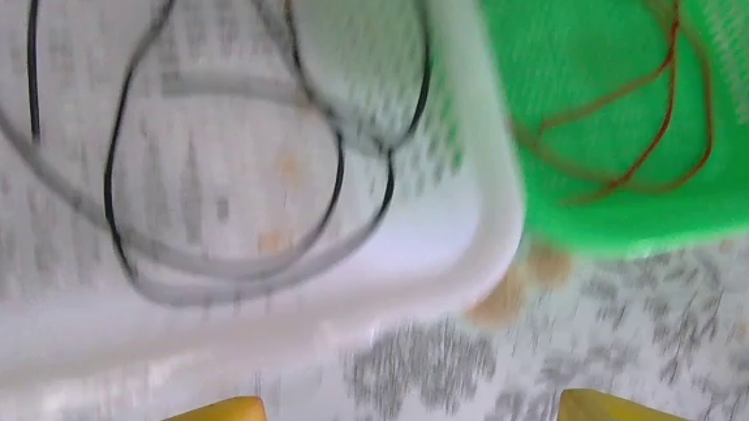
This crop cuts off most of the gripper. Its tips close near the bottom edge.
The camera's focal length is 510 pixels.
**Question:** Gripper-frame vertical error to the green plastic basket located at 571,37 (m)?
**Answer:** up 0.043m

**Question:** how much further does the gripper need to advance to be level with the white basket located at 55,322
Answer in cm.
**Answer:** 11.6cm

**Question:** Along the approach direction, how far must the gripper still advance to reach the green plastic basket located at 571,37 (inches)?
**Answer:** 11.0in

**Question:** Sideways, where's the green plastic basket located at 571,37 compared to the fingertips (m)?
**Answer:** right 0.106m

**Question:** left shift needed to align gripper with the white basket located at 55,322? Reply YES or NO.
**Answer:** YES

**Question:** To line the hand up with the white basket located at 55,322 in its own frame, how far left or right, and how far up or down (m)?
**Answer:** left 0.159m; down 0.063m

